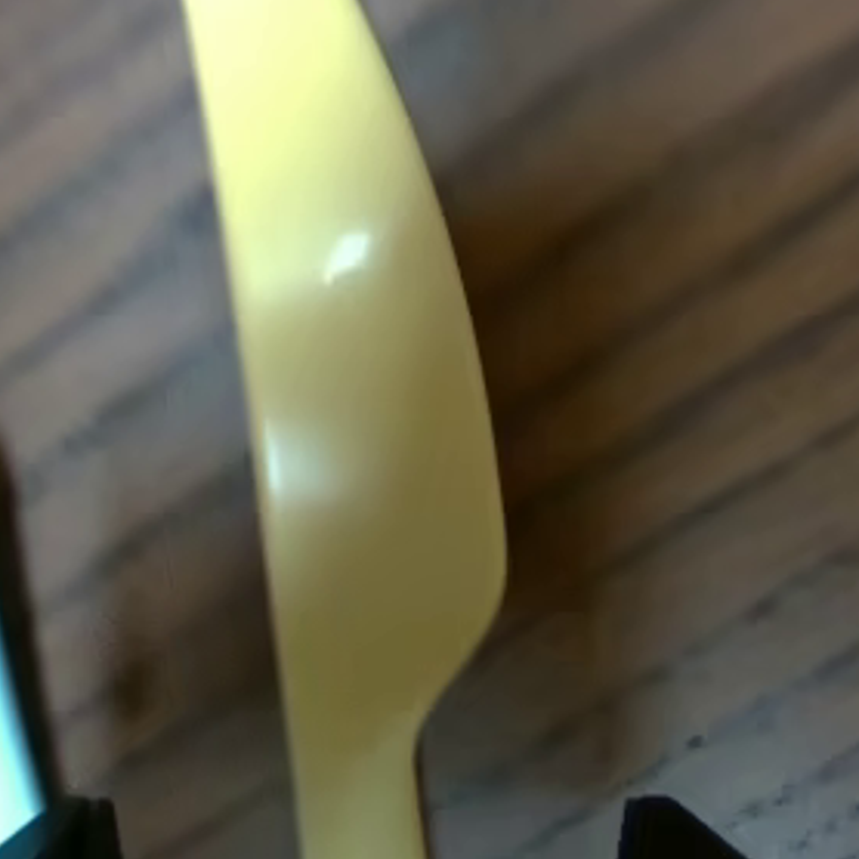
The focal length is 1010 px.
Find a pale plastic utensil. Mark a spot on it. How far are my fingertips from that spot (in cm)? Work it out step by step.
Where the fingertips would meet: pixel (350, 841), depth ≈ 9.5 cm
Pale plastic utensil: pixel (366, 384), depth ≈ 9.4 cm
Ahead = object depth - fingertip depth = 9.4 - 9.5 = -0.1 cm
Right of the fingertips ≈ 0.1 cm
Down from the fingertips ≈ -4.3 cm
Distance = √(ahead² + right² + down²) = √((-0.1)² + 0.1² + (-4.3)²) = 4.3 cm
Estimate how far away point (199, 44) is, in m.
0.090
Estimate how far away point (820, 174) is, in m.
0.090
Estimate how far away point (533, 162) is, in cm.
9.2
